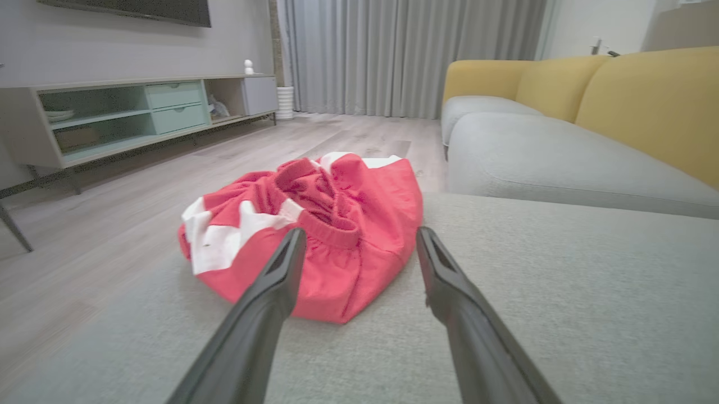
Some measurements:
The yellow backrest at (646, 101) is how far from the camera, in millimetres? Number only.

904

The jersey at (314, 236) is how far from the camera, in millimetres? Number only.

236

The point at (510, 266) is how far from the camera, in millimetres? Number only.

261

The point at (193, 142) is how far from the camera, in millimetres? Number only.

2203

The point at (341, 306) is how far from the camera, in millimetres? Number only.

203

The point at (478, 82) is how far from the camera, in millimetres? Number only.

2595

